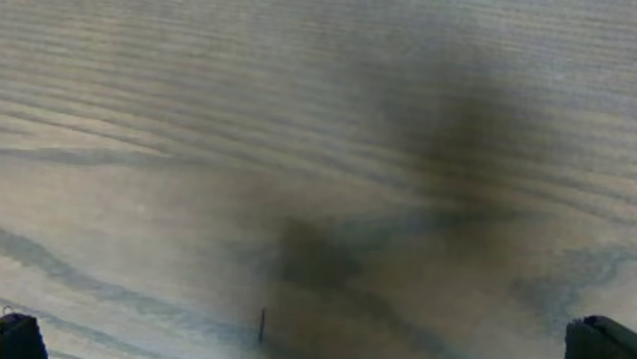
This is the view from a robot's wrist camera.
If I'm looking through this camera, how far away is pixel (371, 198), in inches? I'd say 9.7in.
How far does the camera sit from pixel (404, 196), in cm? It's about 24.5cm away.
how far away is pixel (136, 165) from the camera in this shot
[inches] Depth: 10.3in.
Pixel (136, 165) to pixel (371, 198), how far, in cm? My estimate is 11.2cm.
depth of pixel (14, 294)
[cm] 24.7cm, roughly.
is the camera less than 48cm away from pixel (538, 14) Yes.
